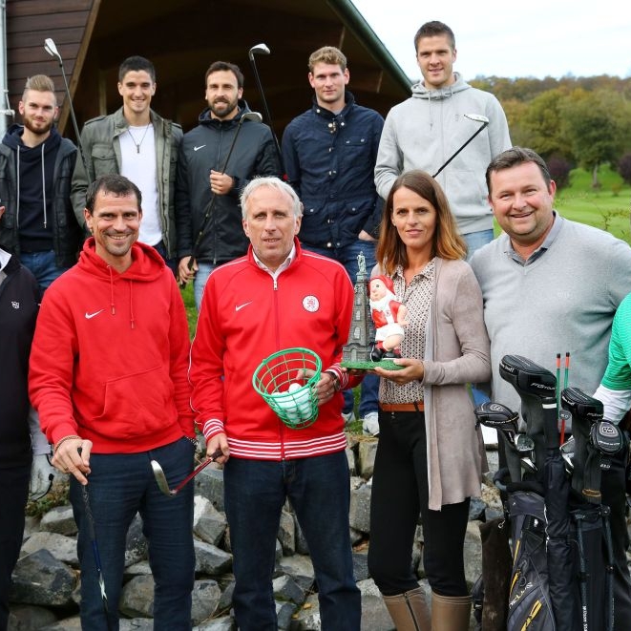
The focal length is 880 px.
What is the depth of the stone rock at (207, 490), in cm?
591.0
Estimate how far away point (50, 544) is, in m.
5.496
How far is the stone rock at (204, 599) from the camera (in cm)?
524.6
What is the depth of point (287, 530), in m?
5.727
